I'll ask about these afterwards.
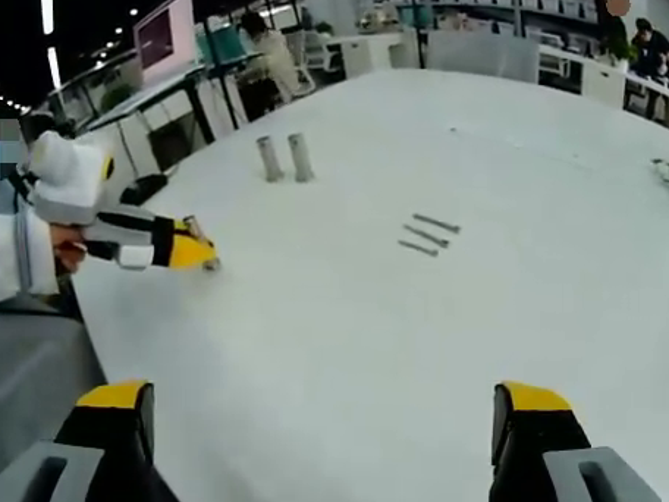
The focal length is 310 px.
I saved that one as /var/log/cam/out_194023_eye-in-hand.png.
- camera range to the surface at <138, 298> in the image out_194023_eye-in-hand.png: 28.9 cm.
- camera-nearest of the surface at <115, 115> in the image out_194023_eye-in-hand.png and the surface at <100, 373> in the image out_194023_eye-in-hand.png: The surface at <100, 373> in the image out_194023_eye-in-hand.png.
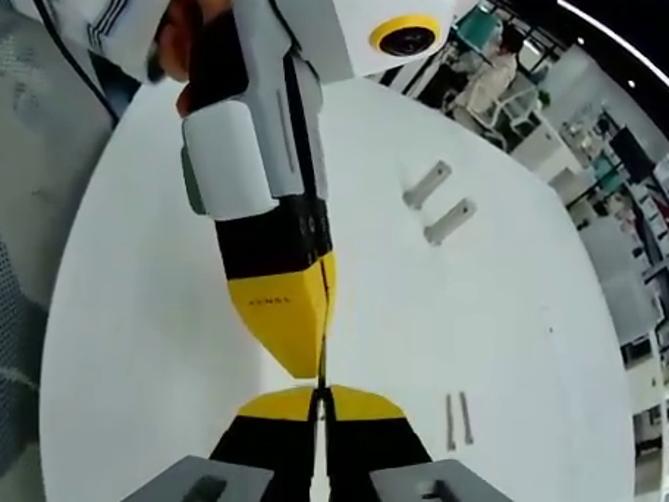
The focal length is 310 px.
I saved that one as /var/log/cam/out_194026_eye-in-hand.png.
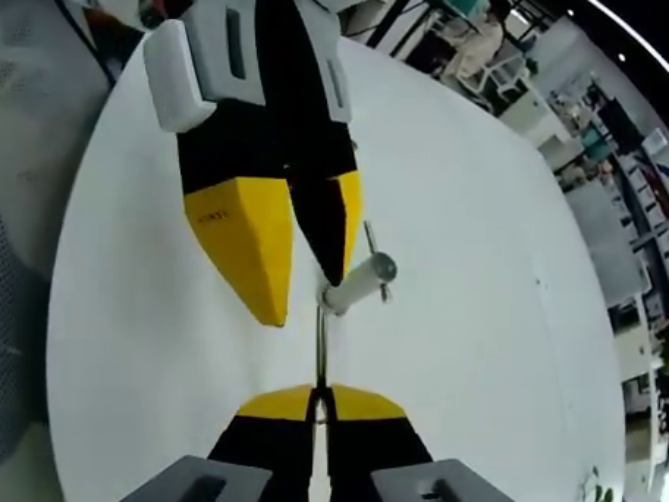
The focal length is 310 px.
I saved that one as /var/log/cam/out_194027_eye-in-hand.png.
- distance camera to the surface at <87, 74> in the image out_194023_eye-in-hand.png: 314.2 cm.
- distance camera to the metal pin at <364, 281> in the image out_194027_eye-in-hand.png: 18.3 cm.
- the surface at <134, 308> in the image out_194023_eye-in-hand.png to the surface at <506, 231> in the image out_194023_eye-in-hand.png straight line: 39.5 cm.
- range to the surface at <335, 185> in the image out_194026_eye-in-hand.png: 30.7 cm.
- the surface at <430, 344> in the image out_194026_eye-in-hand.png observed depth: 26.2 cm.
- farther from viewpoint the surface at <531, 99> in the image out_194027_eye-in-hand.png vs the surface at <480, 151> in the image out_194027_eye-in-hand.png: The surface at <531, 99> in the image out_194027_eye-in-hand.png.
